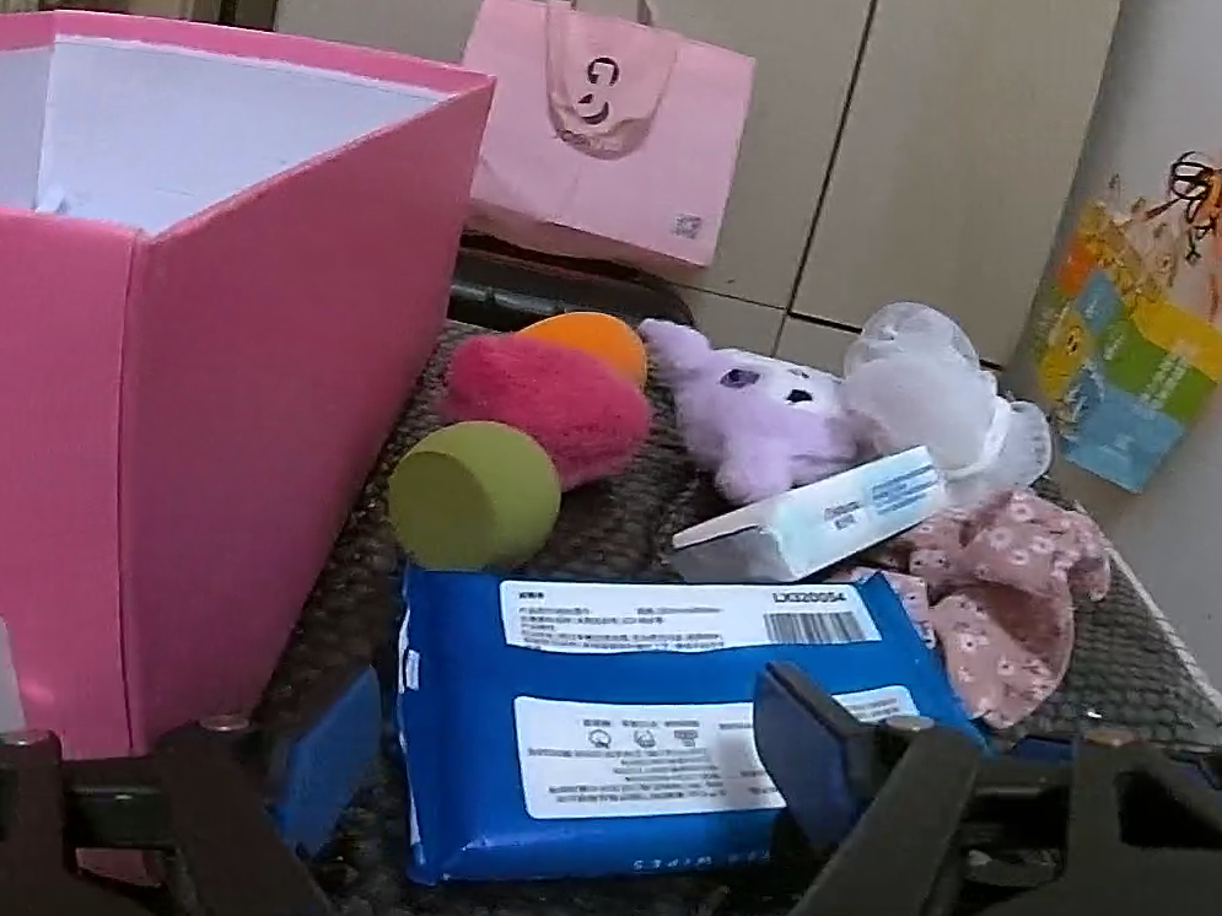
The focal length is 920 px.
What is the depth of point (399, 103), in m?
0.330
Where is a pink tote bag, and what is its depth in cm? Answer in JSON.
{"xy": [608, 125], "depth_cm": 92.3}
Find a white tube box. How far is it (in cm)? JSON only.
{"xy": [843, 511], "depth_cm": 23.3}
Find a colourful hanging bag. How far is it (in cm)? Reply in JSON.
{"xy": [1136, 368], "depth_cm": 73.0}
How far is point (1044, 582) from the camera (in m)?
0.204
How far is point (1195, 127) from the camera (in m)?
0.807
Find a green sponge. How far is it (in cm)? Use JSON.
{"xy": [470, 492], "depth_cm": 21.8}
